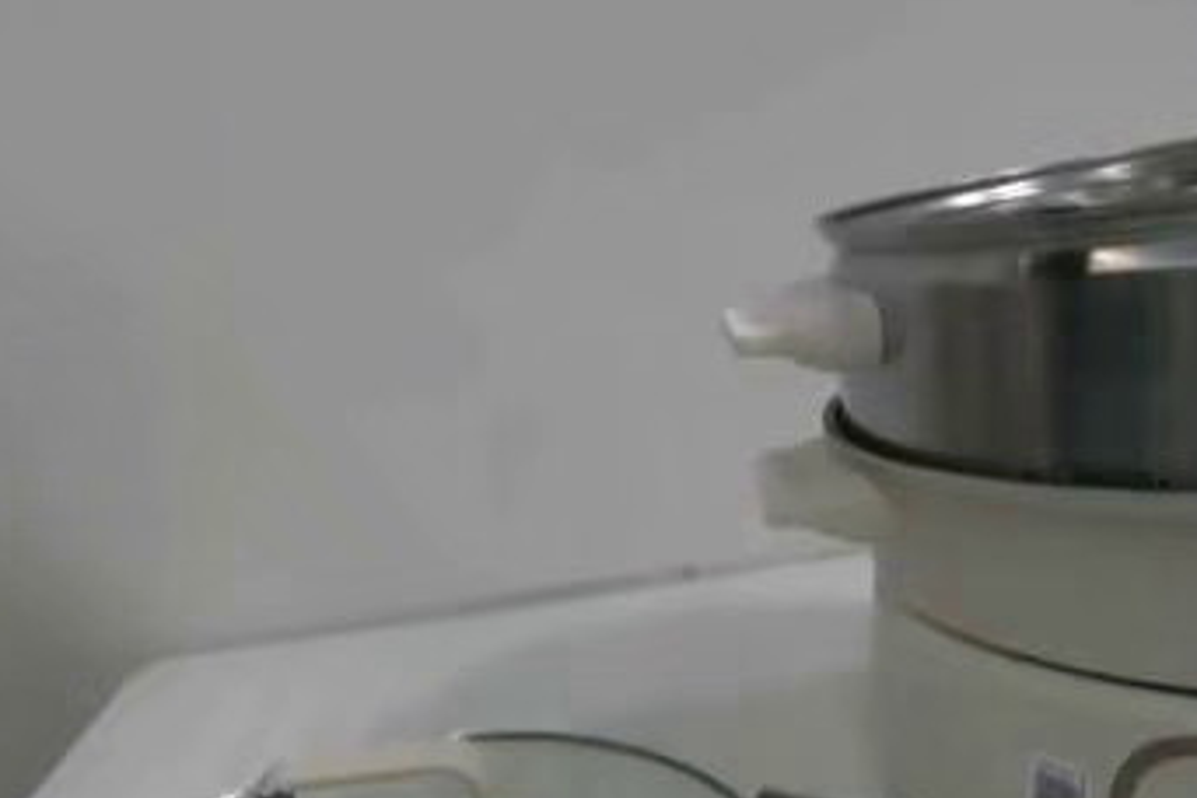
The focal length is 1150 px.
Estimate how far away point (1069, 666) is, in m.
0.33
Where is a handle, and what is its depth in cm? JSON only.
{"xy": [813, 323], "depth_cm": 37.1}
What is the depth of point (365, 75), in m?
0.66
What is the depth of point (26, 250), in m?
0.70
